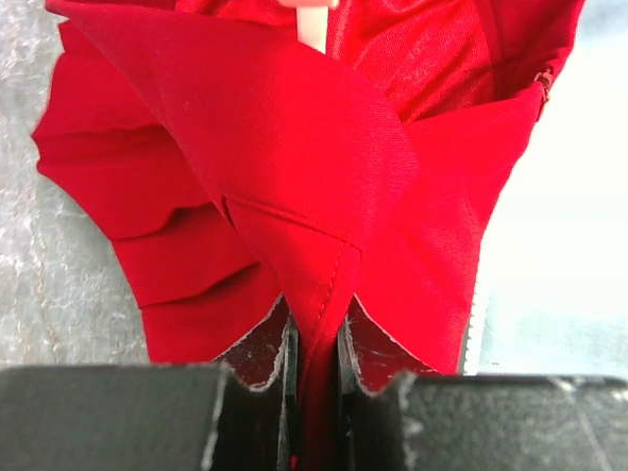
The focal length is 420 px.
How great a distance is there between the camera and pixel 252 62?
10.0 cm

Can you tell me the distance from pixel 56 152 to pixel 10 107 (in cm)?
8.6

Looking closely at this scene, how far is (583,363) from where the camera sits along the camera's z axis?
409 millimetres

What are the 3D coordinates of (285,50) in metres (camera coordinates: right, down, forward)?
(-0.007, -0.044, 0.098)

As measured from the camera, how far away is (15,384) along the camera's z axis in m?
0.034

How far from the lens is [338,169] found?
100 millimetres

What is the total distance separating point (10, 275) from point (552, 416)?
16.26 inches

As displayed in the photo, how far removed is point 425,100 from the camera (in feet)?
0.675

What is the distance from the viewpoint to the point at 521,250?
16.34 inches

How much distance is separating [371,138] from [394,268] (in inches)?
2.76

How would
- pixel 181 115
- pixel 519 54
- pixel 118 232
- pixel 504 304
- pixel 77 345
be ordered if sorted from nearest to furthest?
pixel 181 115
pixel 519 54
pixel 118 232
pixel 77 345
pixel 504 304

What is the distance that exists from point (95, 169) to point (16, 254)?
113 millimetres

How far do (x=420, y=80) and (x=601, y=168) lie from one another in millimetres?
351

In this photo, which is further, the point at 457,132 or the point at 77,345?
the point at 77,345

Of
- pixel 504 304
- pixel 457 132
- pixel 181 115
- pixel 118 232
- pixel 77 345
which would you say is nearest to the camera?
pixel 181 115

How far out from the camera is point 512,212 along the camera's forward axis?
419mm

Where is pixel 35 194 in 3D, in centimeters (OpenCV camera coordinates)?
(-23.6, -3.5, 35.5)

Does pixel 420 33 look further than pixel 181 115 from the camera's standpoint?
Yes

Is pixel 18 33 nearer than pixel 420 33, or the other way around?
pixel 420 33

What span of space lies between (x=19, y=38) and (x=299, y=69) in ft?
1.293

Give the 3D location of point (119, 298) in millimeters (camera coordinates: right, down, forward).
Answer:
(-165, 53, 355)

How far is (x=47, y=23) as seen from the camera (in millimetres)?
373

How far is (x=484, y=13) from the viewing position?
0.645 ft
